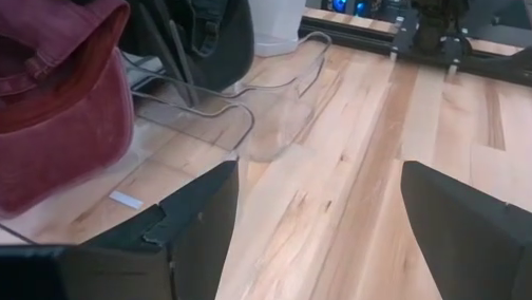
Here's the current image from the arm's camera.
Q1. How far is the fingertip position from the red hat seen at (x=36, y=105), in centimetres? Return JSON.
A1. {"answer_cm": 32.6}

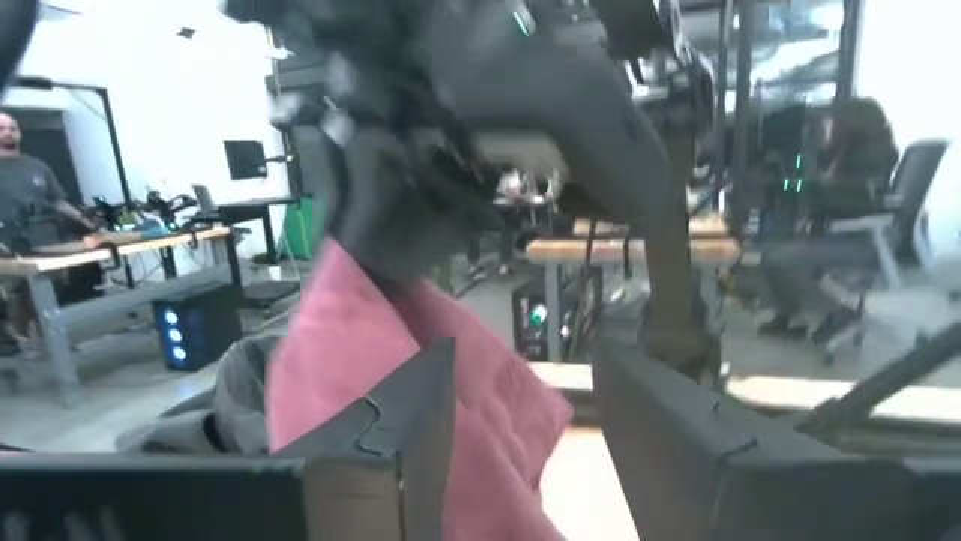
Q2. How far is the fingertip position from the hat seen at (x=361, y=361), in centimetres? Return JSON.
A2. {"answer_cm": 5.8}

